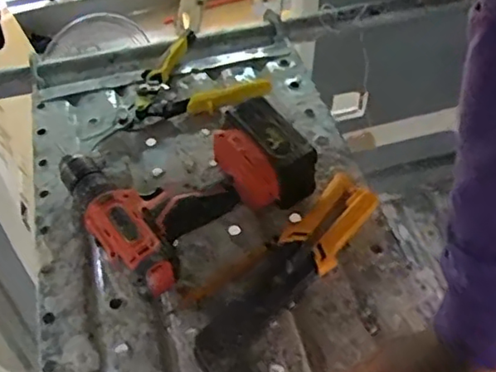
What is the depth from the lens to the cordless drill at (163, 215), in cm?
65.1
